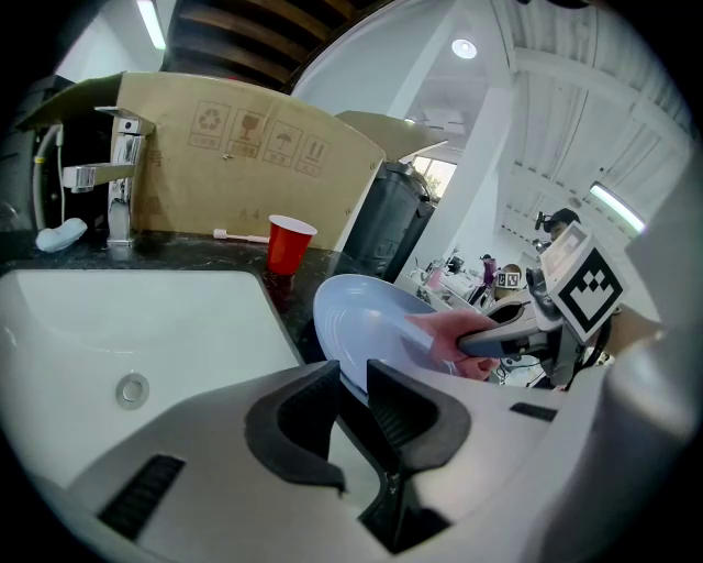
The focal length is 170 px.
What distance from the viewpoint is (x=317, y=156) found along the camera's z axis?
266 millimetres

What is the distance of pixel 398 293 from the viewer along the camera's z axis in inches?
12.30

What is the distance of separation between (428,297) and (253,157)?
31.58 inches

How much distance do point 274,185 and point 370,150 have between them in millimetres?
220

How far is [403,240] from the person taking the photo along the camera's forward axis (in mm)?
1402

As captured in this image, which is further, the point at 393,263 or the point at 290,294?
the point at 393,263

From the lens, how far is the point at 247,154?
0.201 metres

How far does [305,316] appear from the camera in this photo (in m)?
0.197

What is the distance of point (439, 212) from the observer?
45.38 inches

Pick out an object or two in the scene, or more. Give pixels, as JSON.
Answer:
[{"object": "tap", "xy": [118, 165]}]

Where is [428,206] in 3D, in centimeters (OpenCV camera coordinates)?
(68.7, -67.7, 135.9)

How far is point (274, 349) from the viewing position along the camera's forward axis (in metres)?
0.147

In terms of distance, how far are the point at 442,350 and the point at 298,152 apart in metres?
0.396

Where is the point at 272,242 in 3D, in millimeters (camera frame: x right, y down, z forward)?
(-118, -55, 224)

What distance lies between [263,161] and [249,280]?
0.663 feet

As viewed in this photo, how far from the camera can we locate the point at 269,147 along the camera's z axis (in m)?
0.212

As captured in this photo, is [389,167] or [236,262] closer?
[236,262]

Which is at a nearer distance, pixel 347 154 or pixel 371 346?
pixel 371 346
